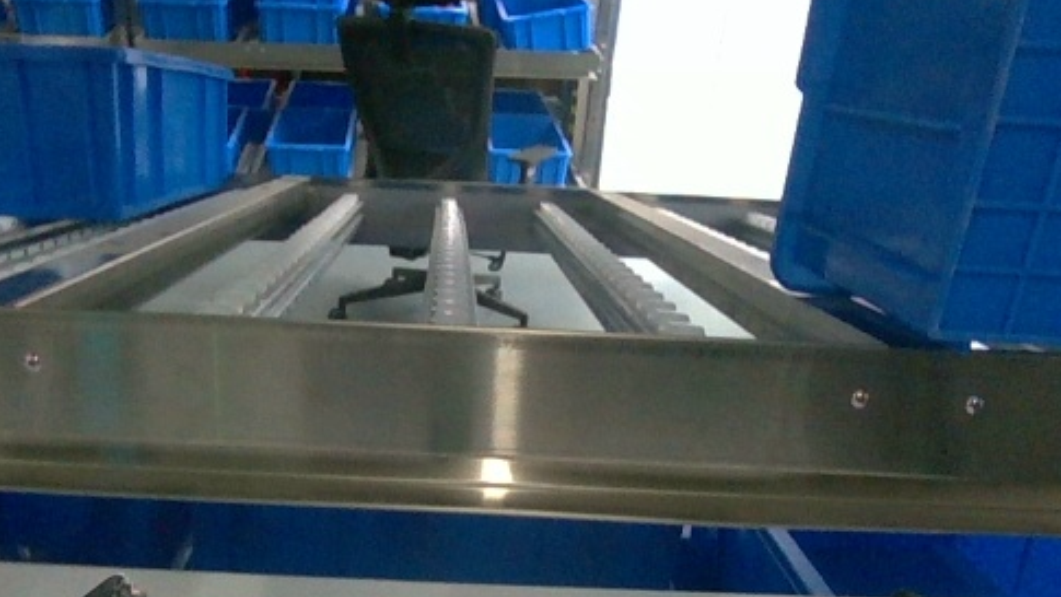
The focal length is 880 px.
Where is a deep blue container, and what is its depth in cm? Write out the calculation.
Position in the image: (68, 121)
Edges: (4, 214), (11, 45)
Size in the image = √((11 - 4)² + (214 - 45)²) = 169 px
Real size ≈ 17.2 cm
Distance from the camera = focal length · real size / size in the image = 880 · 17.2 / 169 = 89.6 cm
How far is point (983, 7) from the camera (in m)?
0.367
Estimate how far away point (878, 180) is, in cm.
44.8
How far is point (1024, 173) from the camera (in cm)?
37.4
